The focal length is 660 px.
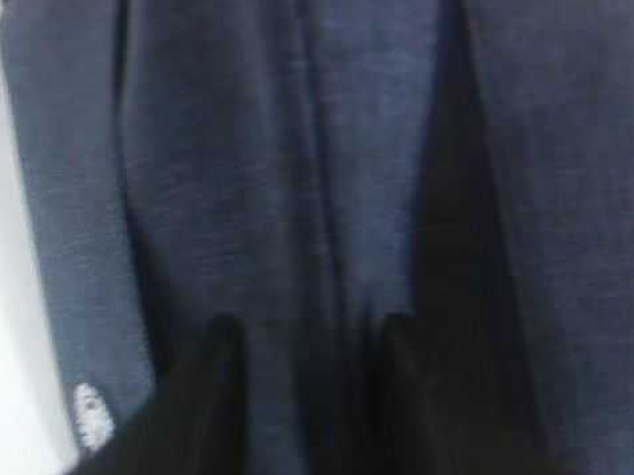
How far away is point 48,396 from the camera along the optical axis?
25.6 centimetres

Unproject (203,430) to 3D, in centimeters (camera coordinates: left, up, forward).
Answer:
(1.4, -2.3, 8.2)

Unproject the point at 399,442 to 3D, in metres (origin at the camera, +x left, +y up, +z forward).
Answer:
(-0.011, -0.029, 0.096)

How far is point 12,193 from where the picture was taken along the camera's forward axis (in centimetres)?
25.0

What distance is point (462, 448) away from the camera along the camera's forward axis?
0.08 meters

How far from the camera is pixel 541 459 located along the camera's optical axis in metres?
0.08

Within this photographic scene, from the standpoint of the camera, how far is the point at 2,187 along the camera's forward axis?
24.8 centimetres

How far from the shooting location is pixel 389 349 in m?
0.10

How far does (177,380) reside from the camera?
9.4cm

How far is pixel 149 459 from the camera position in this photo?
75 mm

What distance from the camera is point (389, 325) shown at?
0.11 m

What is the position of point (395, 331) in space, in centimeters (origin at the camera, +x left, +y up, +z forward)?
(-1.3, -1.5, 10.8)
